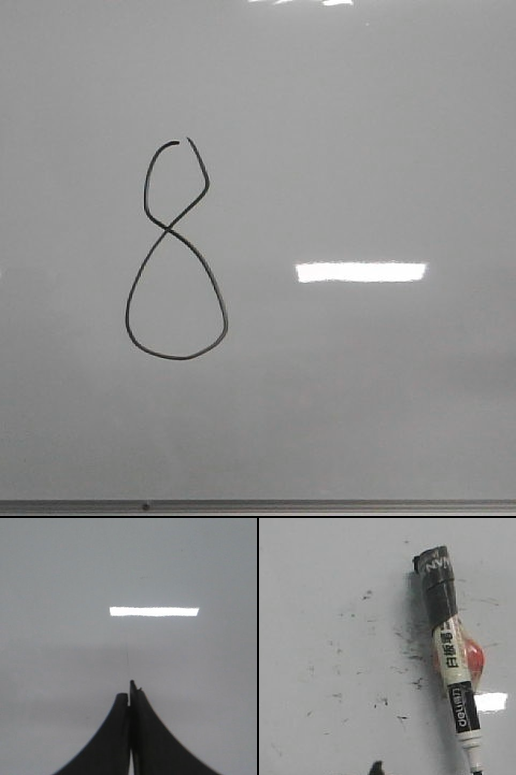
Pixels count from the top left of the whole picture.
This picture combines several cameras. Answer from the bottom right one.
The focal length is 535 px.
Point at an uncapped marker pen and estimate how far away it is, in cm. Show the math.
Position in the image: (453, 667)
Edges: (428, 550), (482, 771)
Apparent size = sqrt((482 - 428)**2 + (771 - 550)**2) = 228 px
True size ~ 12.9 cm
Distance from the camera = focal length * true size / apparent size = 535 * 12.9 / 228 = 30.3 cm
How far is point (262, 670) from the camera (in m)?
0.339
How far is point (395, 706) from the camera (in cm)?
32.7
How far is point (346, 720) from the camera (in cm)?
33.0
